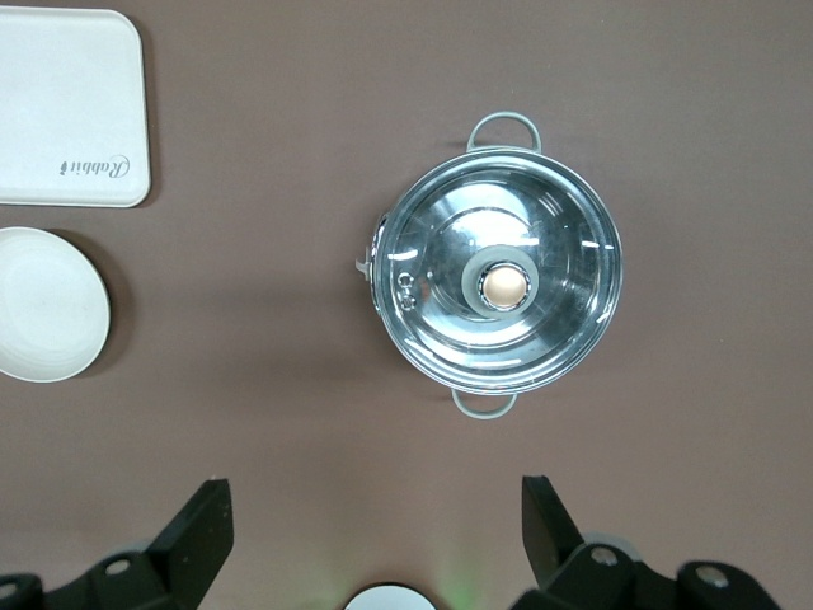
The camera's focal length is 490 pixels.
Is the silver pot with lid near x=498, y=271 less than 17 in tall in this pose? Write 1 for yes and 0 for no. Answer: 1
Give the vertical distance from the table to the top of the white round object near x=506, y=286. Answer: Measured up from the table, the highest point of the white round object near x=506, y=286 is at 7.0 in.
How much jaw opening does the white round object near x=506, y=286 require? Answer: For the white round object near x=506, y=286, the width is 1.6 in.
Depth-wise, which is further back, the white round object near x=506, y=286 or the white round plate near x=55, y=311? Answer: Between the white round object near x=506, y=286 and the white round plate near x=55, y=311, the one lying at greater depth is the white round plate.
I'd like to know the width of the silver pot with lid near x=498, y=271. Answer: The physical width of the silver pot with lid near x=498, y=271 comes out to 9.7 in.
